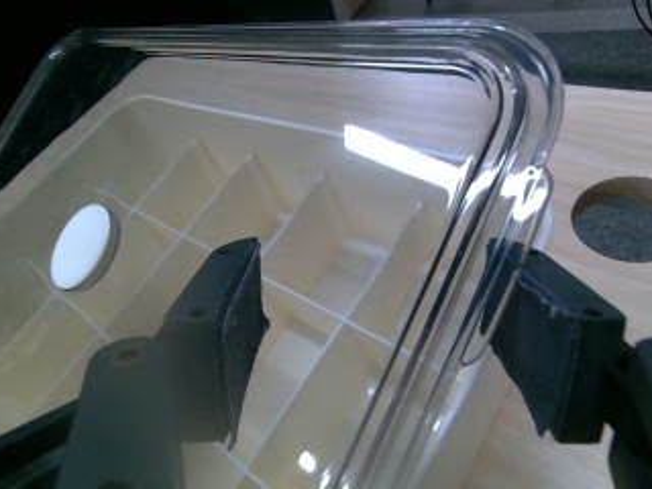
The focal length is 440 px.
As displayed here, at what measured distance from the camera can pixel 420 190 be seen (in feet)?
0.629

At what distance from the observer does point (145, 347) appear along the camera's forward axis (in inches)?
2.69

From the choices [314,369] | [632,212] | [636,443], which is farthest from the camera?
[632,212]

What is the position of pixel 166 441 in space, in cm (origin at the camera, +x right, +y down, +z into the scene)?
(-1.8, 2.3, 5.1)

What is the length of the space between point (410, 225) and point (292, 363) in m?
0.093

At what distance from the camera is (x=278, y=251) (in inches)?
8.60

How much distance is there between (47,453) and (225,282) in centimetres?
3.6

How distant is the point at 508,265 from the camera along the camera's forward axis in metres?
0.086

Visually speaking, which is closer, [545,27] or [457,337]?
[457,337]

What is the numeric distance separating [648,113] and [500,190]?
0.203 metres

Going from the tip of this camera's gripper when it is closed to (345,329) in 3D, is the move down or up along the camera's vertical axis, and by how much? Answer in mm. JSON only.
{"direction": "down", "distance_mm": 27}

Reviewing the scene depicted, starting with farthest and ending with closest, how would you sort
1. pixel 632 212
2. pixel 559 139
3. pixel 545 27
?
pixel 545 27 > pixel 559 139 > pixel 632 212

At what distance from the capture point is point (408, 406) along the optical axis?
111 millimetres

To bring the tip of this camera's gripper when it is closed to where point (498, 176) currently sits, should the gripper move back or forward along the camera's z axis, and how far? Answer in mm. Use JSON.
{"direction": "back", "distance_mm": 22}

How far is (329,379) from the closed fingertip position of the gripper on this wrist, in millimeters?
81

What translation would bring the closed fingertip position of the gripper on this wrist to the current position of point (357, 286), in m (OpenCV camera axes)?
(0.006, 0.016, 0.125)

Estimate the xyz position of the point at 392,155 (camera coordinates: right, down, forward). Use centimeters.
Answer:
(2.8, -3.7, 18.7)

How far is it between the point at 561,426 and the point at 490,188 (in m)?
0.046

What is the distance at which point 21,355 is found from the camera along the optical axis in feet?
0.827

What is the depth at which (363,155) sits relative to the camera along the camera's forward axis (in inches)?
7.77

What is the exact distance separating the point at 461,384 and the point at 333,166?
136 millimetres

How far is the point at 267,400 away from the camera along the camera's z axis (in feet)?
0.723

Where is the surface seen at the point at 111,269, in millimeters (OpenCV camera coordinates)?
(-131, 16, 271)

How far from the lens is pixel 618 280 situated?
0.624 ft

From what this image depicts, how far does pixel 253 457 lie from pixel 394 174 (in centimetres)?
12.5

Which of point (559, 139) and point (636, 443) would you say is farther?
point (559, 139)

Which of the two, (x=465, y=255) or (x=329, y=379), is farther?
(x=329, y=379)
